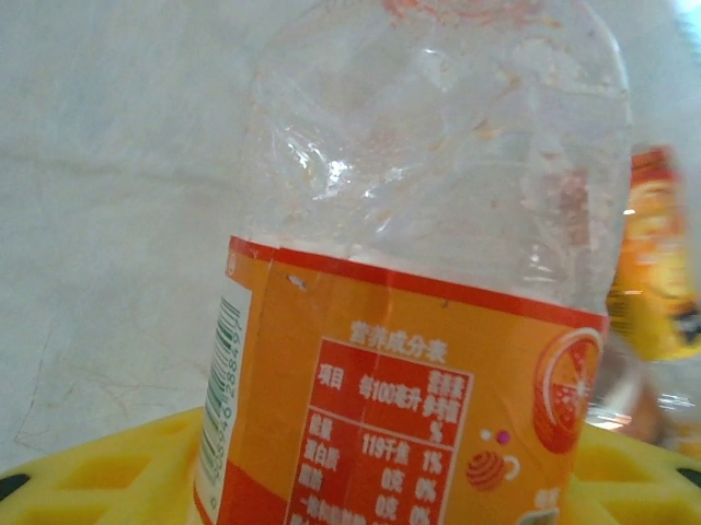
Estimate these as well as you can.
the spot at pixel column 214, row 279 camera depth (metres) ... 0.18
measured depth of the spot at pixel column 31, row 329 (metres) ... 0.15
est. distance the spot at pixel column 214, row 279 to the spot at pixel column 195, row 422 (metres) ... 0.11
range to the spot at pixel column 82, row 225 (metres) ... 0.16
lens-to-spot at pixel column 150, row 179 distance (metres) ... 0.17
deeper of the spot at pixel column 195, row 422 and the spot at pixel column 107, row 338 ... spot at pixel column 107, row 338
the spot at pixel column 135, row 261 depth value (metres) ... 0.17
